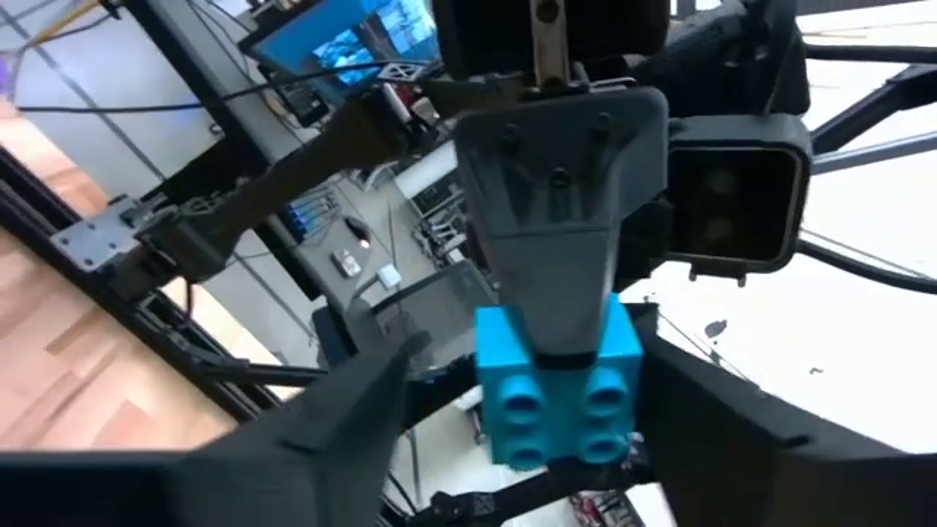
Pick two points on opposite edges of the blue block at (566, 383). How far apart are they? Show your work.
True span ≈ 3.0 cm
Endpoints: (484, 390), (637, 378)
Apparent span = √((637 − 484)² + (390 − 378)²) = 153 px
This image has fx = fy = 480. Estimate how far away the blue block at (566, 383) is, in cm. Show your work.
Distance = focal length × true span / apparent span = 480 × 3.0 / 153 = 9.4 cm
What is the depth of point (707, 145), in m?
0.16
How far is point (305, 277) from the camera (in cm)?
102.8
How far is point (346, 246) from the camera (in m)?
1.33
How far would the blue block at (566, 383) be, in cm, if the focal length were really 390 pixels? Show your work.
Distance = focal length × true span / apparent span = 390 × 3.0 / 153 = 7.6 cm
